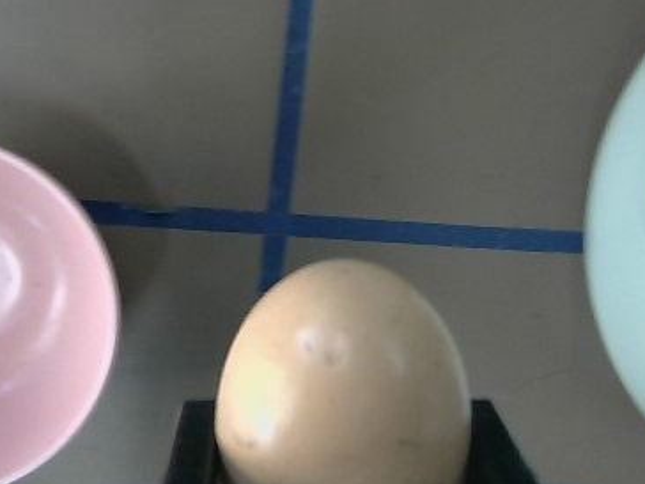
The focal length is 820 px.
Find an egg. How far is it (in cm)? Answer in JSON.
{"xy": [344, 410], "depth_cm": 12.2}
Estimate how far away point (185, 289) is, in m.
0.35
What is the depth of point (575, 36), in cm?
34.3
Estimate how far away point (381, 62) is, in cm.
33.9
